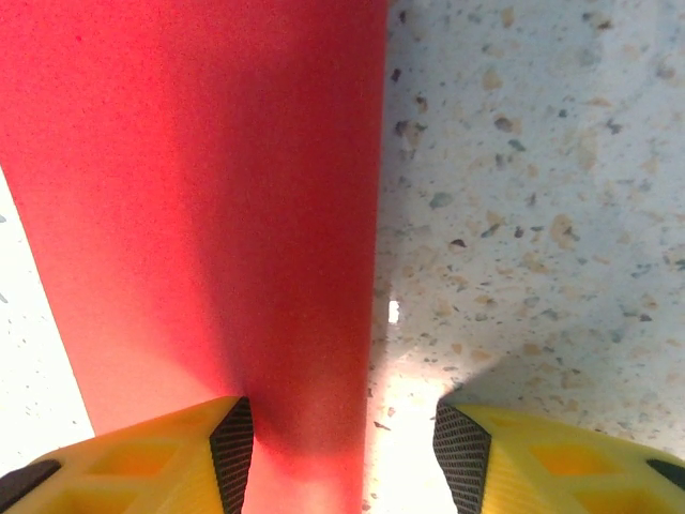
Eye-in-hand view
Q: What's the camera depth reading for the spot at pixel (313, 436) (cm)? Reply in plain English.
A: Around 9.8 centimetres.
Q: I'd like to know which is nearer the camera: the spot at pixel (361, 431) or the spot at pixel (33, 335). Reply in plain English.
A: the spot at pixel (361, 431)
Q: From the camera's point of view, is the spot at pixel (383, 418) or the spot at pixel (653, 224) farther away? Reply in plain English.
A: The spot at pixel (383, 418), I'd say.
